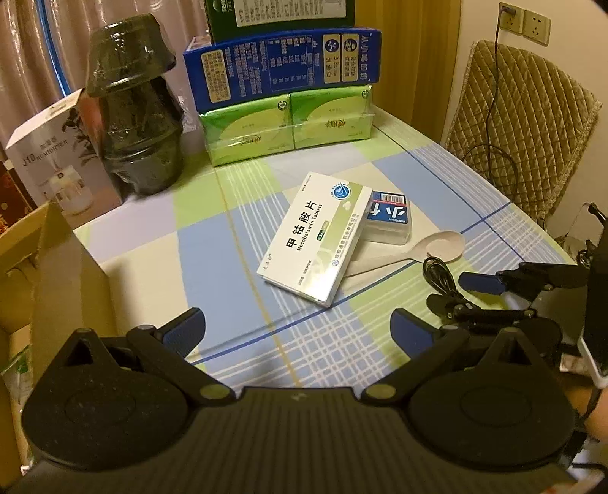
<question>Depth reading at the padded chair located at x=521, y=125 (centimetres)?</question>
<answer>54.9 centimeters</answer>
<question>The spoon located at x=440, y=247 — depth (centimetres)?</question>
<answer>28.7 centimeters</answer>
<question>How far away does the case located at x=389, y=222 sit from the point where this was shot (centimetres)?</question>
<answer>28.4 centimeters</answer>
<question>If I drew a straight line from the medicine box located at x=317, y=243 to the blue carton located at x=281, y=72, how long would it be (centimetres)?</question>
<answer>24.9 centimeters</answer>
<question>Work out how far the spoon located at x=440, y=247 is from the surface at x=199, y=97. Answer in centimetres.</question>
<answer>35.6 centimeters</answer>
<question>Find the distance between the medicine box located at x=317, y=243 and the camera. Answer in centimetres.</question>
<answer>25.9 centimeters</answer>
<question>What is the distance between the camera and the surface at x=159, y=171 (centimetres)?</question>
<answer>36.0 centimeters</answer>
<question>What's the z-distance of the blue carton located at x=281, y=72 from the camera (centimetres)?</question>
<answer>33.8 centimeters</answer>
